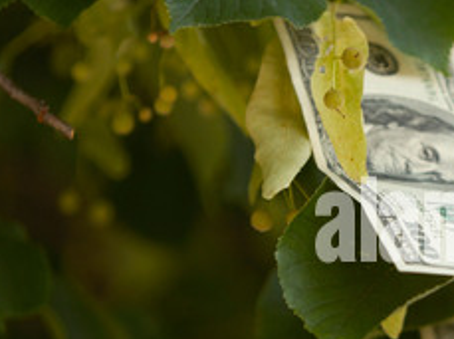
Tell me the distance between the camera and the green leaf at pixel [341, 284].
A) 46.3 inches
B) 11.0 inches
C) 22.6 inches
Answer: C
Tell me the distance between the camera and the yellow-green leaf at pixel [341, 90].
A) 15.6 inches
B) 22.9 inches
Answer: B
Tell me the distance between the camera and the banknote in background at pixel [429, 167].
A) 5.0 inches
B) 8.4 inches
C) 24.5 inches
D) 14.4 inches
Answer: C
